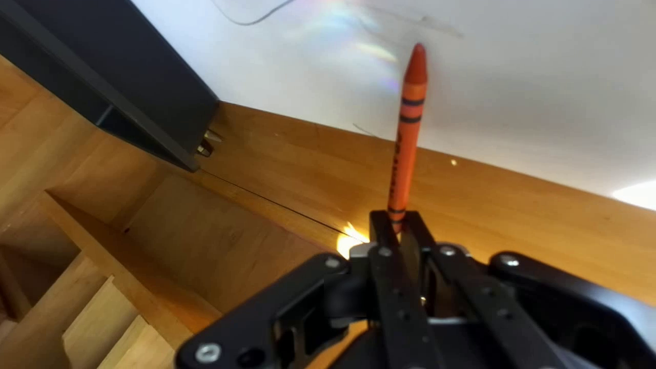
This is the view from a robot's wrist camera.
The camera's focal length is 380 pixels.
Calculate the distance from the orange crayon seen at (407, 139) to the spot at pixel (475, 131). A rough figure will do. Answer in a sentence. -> The distance from the orange crayon seen at (407, 139) to the spot at pixel (475, 131) is 0.03 metres.
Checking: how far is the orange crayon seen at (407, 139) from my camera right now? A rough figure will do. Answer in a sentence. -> The scene depth at the orange crayon seen at (407, 139) is 0.13 metres.
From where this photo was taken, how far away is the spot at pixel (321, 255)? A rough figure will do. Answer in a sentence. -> From the viewpoint of this photo, the spot at pixel (321, 255) is 0.12 metres away.
